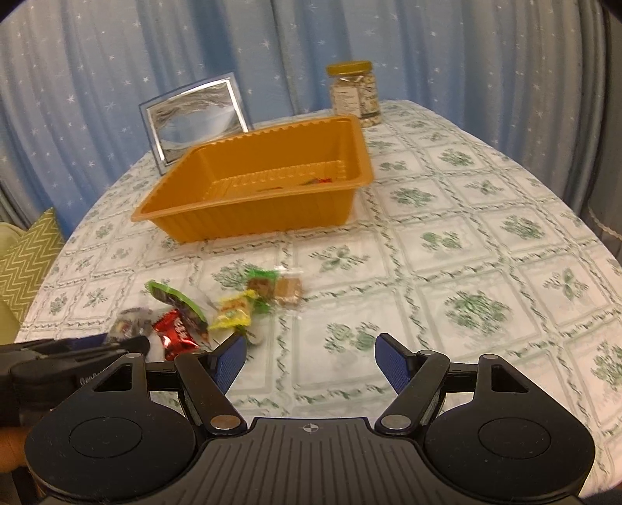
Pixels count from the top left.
Which is nearer to us in this shot, the point at (349, 105) or the point at (423, 340)?
=> Should be the point at (423, 340).
Estimate how far the point at (427, 171) lies from the point at (429, 246) in the physical scene. No need to be exact.
=> ~16 centimeters
How much distance separates the camera from the point at (168, 112)? No need to be exact.
=> Its depth is about 49 centimeters.
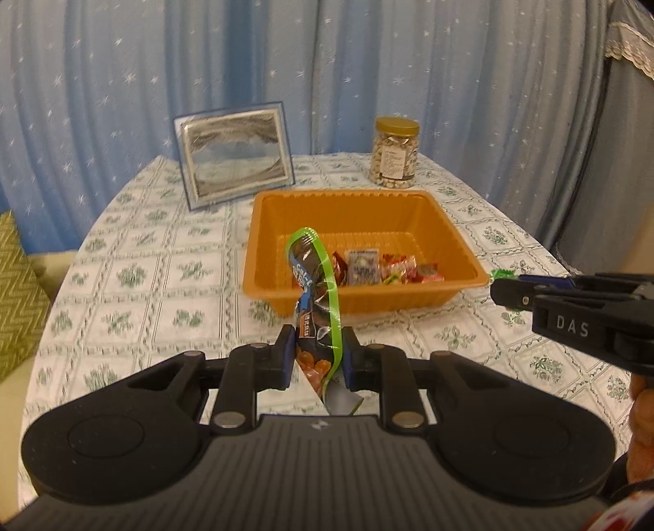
Which is nearer to us in this shot, the point at (409, 265) or the point at (539, 312)?
=> Should be the point at (539, 312).
Estimate how far the point at (563, 355) lies from the point at (520, 185) in the physical scene. No need to be exact.
=> ~113 centimeters
How much distance separates the camera from the point at (430, 325)? No need to be exact.
=> Its depth is about 34 centimeters.
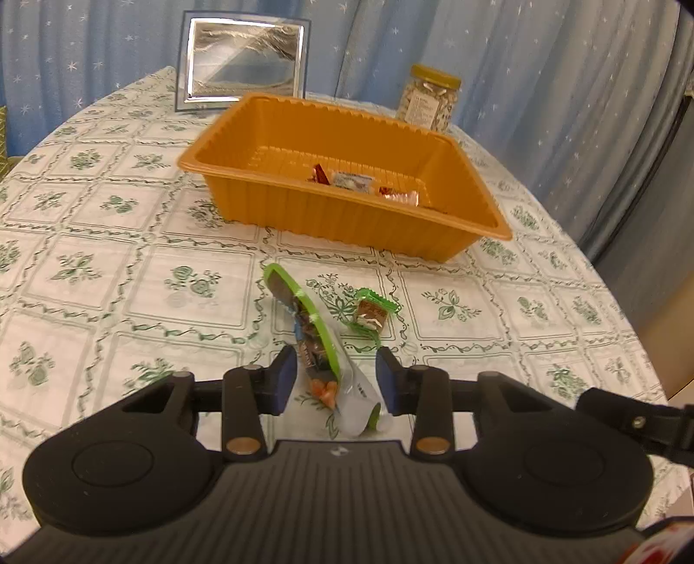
Which is nearer to us in this shot, the point at (478, 273) or the point at (552, 87)?
=> Should be the point at (478, 273).
Estimate how far the point at (542, 181) lies from the point at (61, 292) in the physical scene. No need to be exact.
=> ~131 centimeters
How much distance separates the camera from the point at (396, 409)? No need to be exact.
=> Its depth is about 10 centimeters.
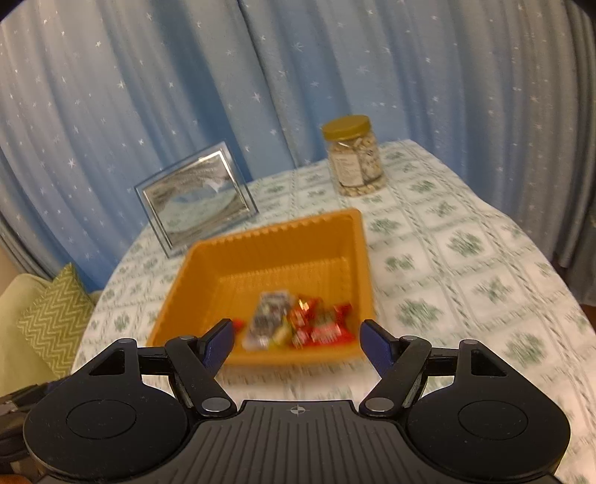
Which is nearer to us in this shot, the point at (528, 337) or the point at (180, 261)?
=> Should be the point at (528, 337).
Estimate how far the point at (180, 261) lies from the point at (260, 300) in the physical scene. No need to be exact.
=> ~27 centimeters
How much distance separates the camera from the point at (339, 342)? No need to be exact.
=> Its depth is about 27 centimeters.
